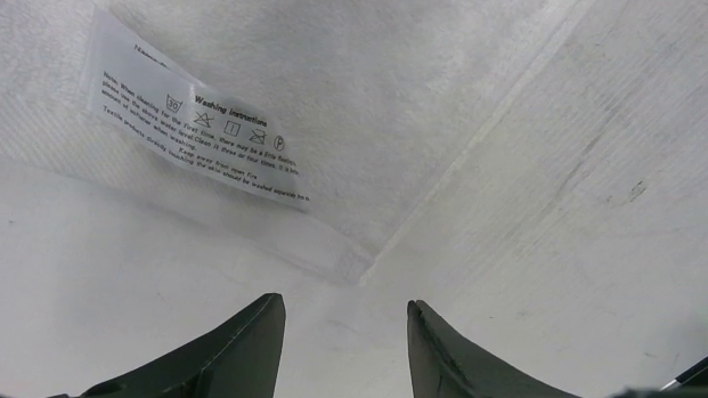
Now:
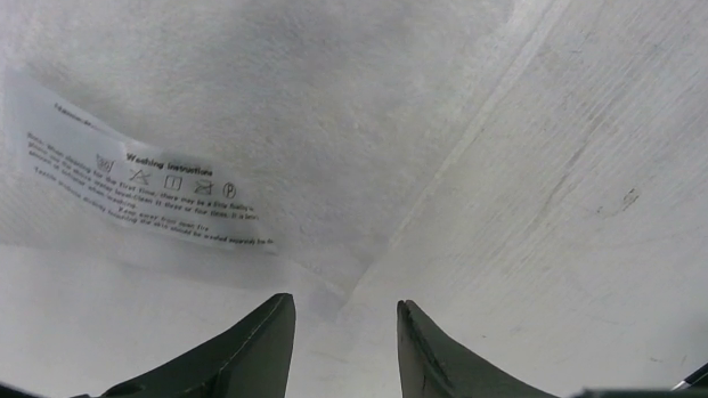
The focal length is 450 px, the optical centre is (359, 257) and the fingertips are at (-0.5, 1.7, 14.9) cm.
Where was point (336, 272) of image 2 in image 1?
[365, 235]
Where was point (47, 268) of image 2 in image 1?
[100, 206]
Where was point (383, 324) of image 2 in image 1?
[399, 299]
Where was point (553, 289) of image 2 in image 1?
[560, 274]
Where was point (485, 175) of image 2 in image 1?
[507, 155]
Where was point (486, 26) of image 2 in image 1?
[523, 11]
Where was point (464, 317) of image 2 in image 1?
[475, 297]
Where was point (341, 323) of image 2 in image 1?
[361, 290]
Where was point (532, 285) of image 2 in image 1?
[541, 269]
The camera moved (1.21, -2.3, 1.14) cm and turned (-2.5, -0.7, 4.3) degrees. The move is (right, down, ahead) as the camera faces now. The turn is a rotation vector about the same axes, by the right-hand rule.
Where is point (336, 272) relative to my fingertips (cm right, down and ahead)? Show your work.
In image 1: (365, 235)
Lens distortion: small
With the camera's turn undone = (365, 235) rotated by (2.5, 0.7, -4.3) degrees = (368, 215)
Shift in y = 215 − 272 = -57 px
Pixels from centre = 215 − 257 = -42 px
Depth = (focal length × move down − pixels from centre × move ahead) / shift = (450 × (-2.3) − (-42) × 1.14) / (-57) = (-1035 − (-47.88)) / (-57) = -987.12 / (-57) = 17.3 cm
Right of the camera = (x − centre x) × depth / focal length = (336 − 359) × 17.3 / 450 = -0.9 cm
Down from the camera = (y − centre y) × depth / focal length = (272 − 257) × 17.3 / 450 = 0.6 cm
Offset = (right, down, depth) − fingertips = (-0.9, 0.6, 17.3) − (-0.5, 1.7, 14.9) = (-0.4, -1.1, 2.4) cm
Between the fingers? no
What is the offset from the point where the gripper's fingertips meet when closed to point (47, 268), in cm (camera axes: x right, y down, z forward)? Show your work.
In image 1: (100, 206)
Lens distortion: small
With the camera's turn undone = (100, 206) rotated by (2.5, 0.7, -4.3) degrees = (102, 206)
Shift in y = 206 − 268 = -62 px
Pixels from centre = 206 − 257 = -51 px
Depth = (focal length × move down − pixels from centre × move ahead) / shift = (450 × (-2.3) − (-51) × 1.14) / (-62) = (-1035 − (-58.14)) / (-62) = -976.86 / (-62) = 15.8 cm
Right of the camera = (x − centre x) × depth / focal length = (47 − 359) × 15.8 / 450 = -11.0 cm
Down from the camera = (y − centre y) × depth / focal length = (268 − 257) × 15.8 / 450 = 0.4 cm
Offset = (right, down, depth) − fingertips = (-11.0, 0.4, 15.8) − (-0.5, 1.7, 14.9) = (-10.5, -1.3, 0.9) cm
Between the fingers? no
